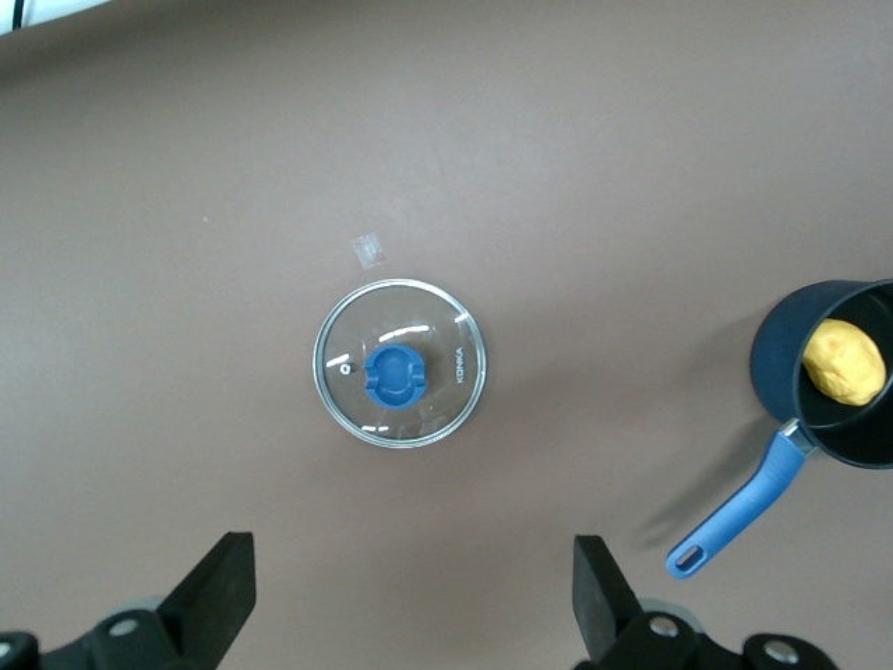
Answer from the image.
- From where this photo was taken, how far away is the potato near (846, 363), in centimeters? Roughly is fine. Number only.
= 50
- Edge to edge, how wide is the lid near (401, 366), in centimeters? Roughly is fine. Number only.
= 17
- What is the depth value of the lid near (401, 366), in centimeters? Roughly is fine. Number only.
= 50
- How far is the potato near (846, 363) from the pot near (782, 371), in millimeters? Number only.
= 72
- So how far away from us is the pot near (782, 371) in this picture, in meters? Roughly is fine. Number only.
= 0.49
